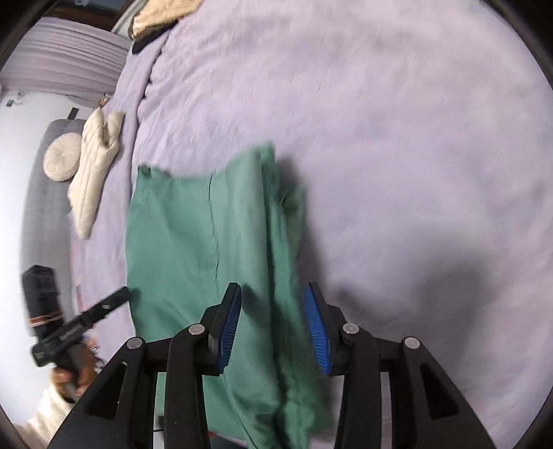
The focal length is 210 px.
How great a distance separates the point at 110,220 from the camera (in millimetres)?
405

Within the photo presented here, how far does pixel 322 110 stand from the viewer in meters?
0.163

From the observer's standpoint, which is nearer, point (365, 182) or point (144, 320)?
point (365, 182)

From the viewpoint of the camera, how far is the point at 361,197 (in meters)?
0.147

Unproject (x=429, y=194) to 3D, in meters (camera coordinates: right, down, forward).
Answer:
(0.109, -0.028, 0.114)

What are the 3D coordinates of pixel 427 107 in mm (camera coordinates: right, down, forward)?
(119, -97, 106)

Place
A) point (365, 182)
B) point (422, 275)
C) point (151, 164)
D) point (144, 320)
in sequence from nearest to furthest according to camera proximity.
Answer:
point (422, 275), point (365, 182), point (144, 320), point (151, 164)

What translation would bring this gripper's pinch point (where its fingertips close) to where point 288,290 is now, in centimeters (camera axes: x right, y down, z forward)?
(1.1, 0.1, 1.3)

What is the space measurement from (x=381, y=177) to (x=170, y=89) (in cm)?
41.6

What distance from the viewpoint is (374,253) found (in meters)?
0.139

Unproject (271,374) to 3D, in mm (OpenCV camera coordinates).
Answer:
(1, 99, 130)

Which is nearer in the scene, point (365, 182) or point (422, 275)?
point (422, 275)

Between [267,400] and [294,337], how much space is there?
5.5 centimetres

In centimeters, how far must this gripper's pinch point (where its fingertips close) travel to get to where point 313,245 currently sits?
5.8

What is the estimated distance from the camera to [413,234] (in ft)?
0.402

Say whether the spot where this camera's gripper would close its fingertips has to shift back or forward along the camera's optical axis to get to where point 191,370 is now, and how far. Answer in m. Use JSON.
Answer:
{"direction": "back", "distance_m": 0.071}

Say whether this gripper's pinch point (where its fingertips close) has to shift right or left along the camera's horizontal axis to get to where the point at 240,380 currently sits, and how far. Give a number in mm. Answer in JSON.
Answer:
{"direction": "left", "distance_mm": 23}

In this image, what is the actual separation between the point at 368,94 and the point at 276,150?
0.101 metres

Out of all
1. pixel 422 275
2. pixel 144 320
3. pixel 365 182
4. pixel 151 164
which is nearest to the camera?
pixel 422 275

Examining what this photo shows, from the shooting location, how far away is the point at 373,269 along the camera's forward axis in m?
0.139

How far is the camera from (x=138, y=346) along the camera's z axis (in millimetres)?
67

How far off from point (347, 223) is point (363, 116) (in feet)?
0.295

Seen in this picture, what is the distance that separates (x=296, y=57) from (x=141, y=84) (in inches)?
21.71

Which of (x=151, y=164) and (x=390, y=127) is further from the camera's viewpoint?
(x=151, y=164)

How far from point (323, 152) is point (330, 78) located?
0.079 metres

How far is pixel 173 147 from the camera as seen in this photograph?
0.946ft

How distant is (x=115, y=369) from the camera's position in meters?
0.053
